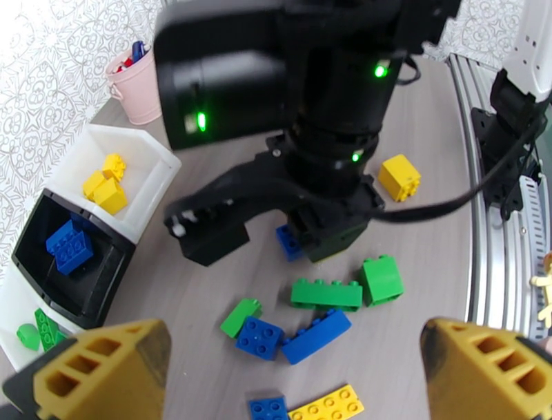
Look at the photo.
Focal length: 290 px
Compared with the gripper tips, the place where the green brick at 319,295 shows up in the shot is higher.
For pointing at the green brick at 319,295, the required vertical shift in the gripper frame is down.
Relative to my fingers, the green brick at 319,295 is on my right.
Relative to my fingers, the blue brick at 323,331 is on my right.
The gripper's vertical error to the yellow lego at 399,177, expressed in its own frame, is 33 mm down.
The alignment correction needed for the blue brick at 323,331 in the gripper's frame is 27 mm right and 122 mm down.
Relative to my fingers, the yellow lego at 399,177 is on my right.
